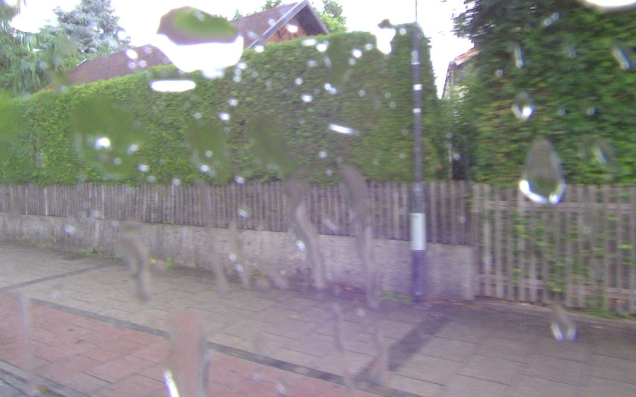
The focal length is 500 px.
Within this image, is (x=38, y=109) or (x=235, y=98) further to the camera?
(x=38, y=109)

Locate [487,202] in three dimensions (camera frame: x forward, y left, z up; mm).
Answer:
(4407, -1509, -29)

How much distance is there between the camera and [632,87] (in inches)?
149

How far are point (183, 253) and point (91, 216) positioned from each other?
2383 millimetres

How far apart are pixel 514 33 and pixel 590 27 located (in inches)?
22.6

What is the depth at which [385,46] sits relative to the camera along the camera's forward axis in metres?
4.83

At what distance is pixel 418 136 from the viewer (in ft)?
15.2

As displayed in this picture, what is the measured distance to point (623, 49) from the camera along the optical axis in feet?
12.3

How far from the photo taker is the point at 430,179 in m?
4.85

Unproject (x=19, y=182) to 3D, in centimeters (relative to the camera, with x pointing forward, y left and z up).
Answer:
(966, 561, 31)

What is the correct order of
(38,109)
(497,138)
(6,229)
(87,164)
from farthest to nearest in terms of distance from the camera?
1. (6,229)
2. (38,109)
3. (87,164)
4. (497,138)

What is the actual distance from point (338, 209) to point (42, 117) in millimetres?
6344

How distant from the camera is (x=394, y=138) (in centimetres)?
489

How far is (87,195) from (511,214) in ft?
22.0

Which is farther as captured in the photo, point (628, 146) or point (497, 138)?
point (497, 138)

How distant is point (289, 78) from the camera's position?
5.54 m

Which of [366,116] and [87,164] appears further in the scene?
[87,164]

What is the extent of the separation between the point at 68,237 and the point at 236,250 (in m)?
3.83

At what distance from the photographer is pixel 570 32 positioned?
3942 millimetres

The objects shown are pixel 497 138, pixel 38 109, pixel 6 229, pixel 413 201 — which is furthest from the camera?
pixel 6 229

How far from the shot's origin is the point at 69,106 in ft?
27.7

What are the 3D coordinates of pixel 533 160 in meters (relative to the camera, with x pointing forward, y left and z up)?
(4.22, -1.85, 0.31)

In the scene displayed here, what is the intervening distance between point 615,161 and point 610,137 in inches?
7.5
